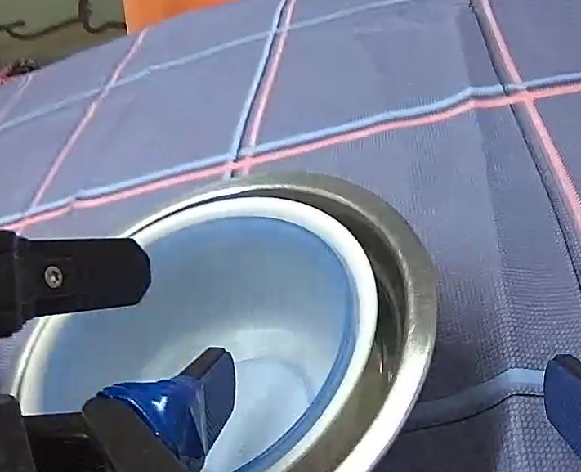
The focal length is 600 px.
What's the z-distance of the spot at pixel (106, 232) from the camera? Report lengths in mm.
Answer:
319 millimeters
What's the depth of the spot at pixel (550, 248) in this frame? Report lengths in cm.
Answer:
20.7 centimeters
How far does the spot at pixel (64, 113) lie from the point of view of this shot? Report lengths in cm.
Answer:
48.0 centimeters
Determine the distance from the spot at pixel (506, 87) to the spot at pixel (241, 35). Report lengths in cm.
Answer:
24.2 centimeters
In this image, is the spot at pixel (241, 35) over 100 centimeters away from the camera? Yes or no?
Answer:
no
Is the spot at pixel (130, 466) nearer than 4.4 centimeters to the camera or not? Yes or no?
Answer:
no
